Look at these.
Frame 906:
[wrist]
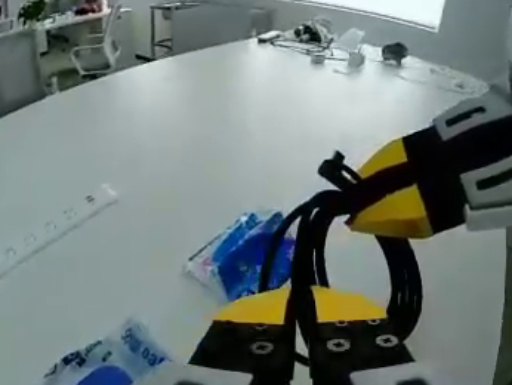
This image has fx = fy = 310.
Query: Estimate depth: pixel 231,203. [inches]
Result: 18.8
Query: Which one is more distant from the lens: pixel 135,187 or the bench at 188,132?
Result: bench at 188,132
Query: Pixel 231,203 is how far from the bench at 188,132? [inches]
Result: 9.7
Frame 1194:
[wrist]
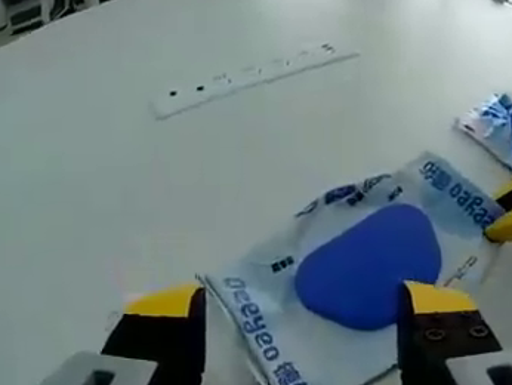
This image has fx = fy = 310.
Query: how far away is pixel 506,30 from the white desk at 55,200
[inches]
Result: 38.6
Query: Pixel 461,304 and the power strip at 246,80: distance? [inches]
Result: 13.1
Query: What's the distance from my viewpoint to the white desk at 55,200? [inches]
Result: 10.1
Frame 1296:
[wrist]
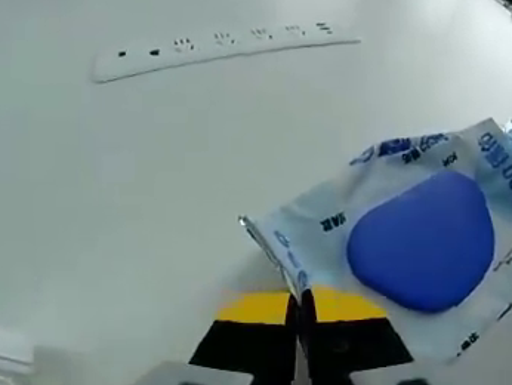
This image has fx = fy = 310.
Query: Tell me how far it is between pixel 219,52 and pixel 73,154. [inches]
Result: 6.5
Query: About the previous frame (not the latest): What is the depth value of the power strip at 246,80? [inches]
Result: 14.1
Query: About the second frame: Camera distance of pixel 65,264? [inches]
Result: 8.5
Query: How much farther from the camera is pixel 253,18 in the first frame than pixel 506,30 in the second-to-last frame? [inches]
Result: 74.2
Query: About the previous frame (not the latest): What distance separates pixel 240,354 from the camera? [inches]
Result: 7.0
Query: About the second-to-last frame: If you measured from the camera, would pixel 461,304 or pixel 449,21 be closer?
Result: pixel 461,304
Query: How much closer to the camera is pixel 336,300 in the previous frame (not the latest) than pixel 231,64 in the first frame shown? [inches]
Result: 34.6
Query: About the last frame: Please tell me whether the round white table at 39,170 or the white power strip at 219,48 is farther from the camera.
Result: white power strip
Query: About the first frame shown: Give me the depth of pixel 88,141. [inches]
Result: 23.7
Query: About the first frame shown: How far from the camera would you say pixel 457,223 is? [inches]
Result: 5.3
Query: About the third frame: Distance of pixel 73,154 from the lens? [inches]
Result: 7.6
